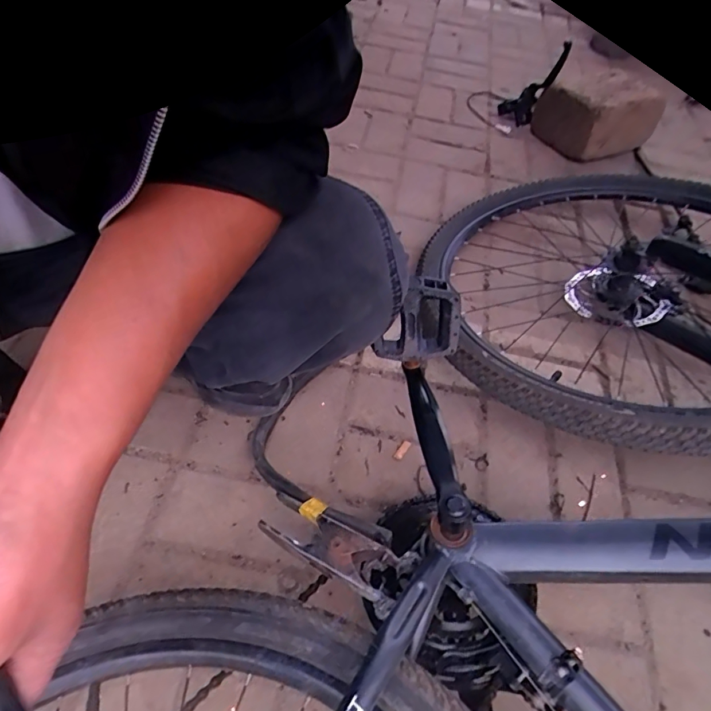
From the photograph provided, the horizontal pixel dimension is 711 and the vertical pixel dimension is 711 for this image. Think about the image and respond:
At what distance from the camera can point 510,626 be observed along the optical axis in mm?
377

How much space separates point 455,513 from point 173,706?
1.129 feet

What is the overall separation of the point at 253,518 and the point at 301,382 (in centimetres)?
19.0

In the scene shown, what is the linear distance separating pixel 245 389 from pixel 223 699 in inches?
13.09

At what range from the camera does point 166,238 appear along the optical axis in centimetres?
24.1

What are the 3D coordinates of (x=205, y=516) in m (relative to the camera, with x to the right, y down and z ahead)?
(-0.180, 0.194, 0.554)

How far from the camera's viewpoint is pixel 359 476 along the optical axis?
23.77 inches

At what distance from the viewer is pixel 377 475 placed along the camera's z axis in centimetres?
60.7

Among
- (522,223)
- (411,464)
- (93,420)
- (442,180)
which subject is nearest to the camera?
(93,420)

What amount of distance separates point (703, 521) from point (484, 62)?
1.216 m

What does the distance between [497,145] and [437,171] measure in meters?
0.161

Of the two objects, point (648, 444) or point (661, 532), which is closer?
point (661, 532)

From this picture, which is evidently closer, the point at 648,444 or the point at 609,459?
the point at 648,444

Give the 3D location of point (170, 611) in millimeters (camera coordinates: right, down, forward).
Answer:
(-157, 218, 392)

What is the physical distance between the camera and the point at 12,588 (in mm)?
179

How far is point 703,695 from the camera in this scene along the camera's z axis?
0.498m

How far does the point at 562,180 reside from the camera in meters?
0.851

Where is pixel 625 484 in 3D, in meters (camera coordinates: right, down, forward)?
(0.365, 0.175, 0.624)

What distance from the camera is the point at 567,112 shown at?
0.918 metres

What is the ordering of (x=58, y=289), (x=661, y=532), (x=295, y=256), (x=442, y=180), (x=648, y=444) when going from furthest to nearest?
(x=442, y=180) > (x=648, y=444) > (x=661, y=532) > (x=58, y=289) > (x=295, y=256)

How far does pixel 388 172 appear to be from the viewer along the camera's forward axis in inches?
38.03

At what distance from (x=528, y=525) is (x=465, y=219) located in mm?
552

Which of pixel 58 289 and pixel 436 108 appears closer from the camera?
pixel 58 289
